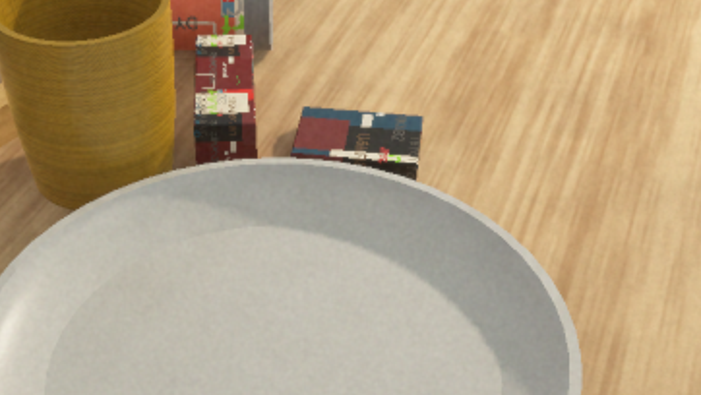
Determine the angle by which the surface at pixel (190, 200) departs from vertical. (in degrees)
54
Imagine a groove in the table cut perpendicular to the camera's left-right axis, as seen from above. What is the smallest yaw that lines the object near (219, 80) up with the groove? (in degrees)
6
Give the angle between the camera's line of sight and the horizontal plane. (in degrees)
37
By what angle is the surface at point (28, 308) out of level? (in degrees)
34
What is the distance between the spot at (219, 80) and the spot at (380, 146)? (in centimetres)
9.4
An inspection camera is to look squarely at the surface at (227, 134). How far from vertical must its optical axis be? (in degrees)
88
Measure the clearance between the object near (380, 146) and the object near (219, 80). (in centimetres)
1.7
